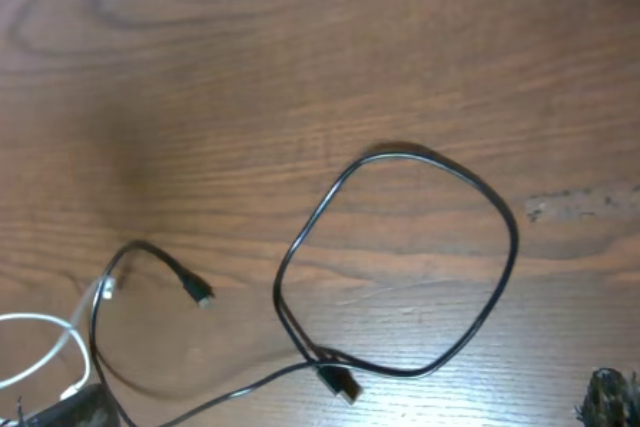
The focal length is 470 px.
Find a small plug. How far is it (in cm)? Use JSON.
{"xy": [337, 377], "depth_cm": 33.6}
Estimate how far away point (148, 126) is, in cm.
39.0
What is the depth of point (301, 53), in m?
0.329
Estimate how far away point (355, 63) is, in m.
0.313
